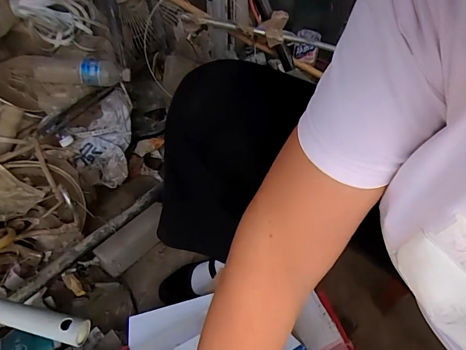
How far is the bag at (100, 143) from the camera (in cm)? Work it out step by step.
Edge pixels: (117, 87), (115, 188)
True span: about 25.7 cm
Apparent span = sqrt((117 - 115)^2 + (188 - 87)^2) = 101 px
Focal length: about 350 px
Distance from the camera = focal length * true span / apparent span = 350 * 25.7 / 101 = 89.1 cm
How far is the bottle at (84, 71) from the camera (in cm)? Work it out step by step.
Edge pixels: (33, 68), (130, 75)
True span: about 24.5 cm
Apparent span = sqrt((130 - 33)^2 + (75 - 68)^2) = 97 px
Distance from the camera = focal length * true span / apparent span = 350 * 24.5 / 97 = 88.4 cm
